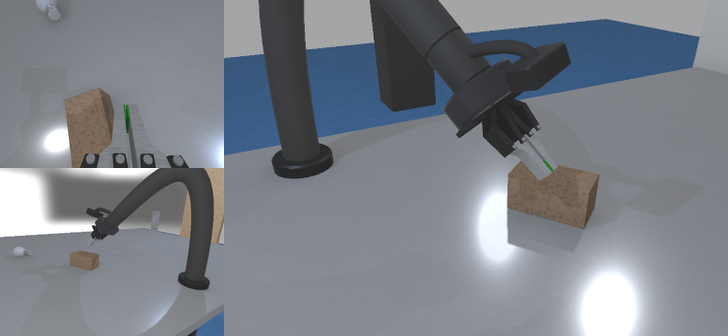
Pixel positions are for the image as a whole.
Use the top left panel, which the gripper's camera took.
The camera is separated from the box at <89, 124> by 14.2 cm.
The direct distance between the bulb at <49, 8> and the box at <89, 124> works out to 26.6 cm.
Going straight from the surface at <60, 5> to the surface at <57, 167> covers 36.8 cm.
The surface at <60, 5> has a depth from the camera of 30.9 cm.
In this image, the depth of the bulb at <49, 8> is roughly 25.6 cm.
